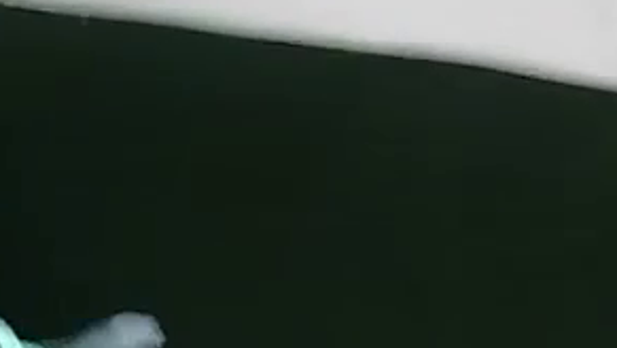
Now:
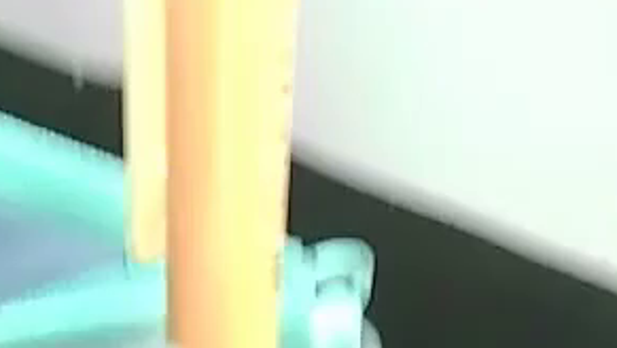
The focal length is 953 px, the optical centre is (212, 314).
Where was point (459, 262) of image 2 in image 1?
[167, 72]
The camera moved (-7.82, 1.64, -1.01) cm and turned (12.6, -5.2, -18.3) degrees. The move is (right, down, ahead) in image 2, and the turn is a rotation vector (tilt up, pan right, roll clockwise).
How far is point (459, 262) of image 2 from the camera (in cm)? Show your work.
In image 1: (167, 72)
Lens distortion: small
Without the rotation = (167, 72) rotated by (-12.6, 5.2, 18.3) degrees = (296, 295)
Disparity in x = 296 - 459 = -163 px
Pixels from centre = 296 - 212 = 84 px
Depth = (focal length * move right - pixels from centre * move ahead) / disparity = (953 * (-7.82) - 84 * (-1.01)) / (-163) = (-7452.46 - (-84.84)) / (-163) = -7367.62 / (-163) = 45.2 cm
